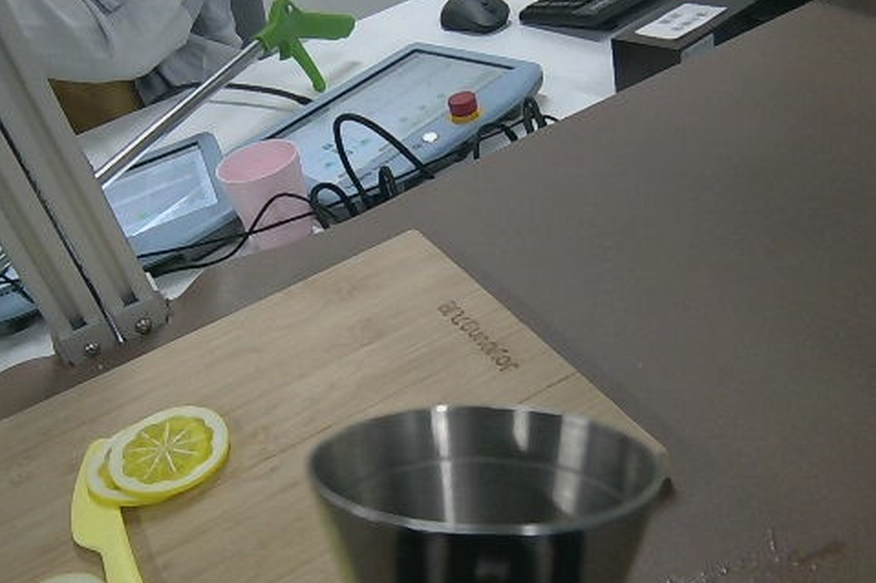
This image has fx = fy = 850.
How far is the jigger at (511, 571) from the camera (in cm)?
15.3
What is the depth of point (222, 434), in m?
0.413
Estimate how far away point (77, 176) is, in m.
0.473
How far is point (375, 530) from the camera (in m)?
0.144
